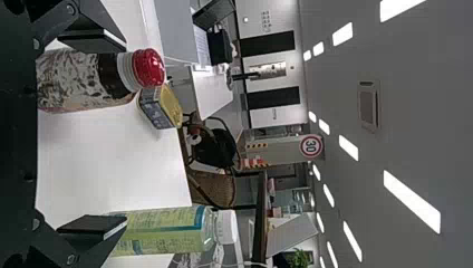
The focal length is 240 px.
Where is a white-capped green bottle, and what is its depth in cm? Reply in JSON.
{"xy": [183, 230], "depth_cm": 28.2}
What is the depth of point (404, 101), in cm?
294.2
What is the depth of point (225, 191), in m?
1.619
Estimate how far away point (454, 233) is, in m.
2.400
